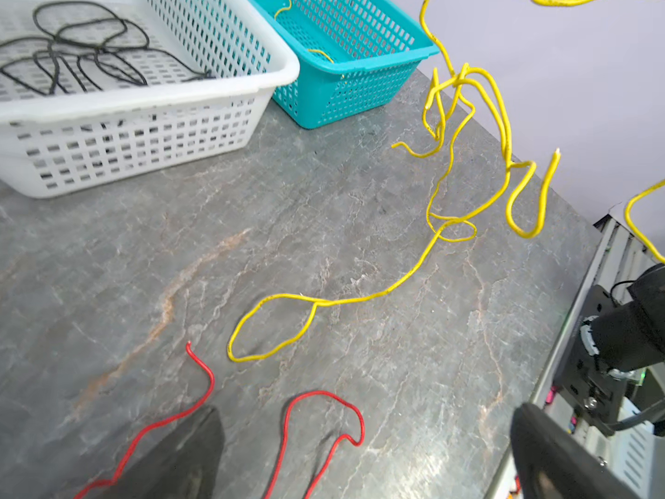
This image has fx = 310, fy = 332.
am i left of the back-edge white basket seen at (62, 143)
no
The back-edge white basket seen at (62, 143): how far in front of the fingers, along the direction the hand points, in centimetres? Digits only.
16.1
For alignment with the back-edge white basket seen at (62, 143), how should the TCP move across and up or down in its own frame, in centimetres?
left 20.0, up 5.1
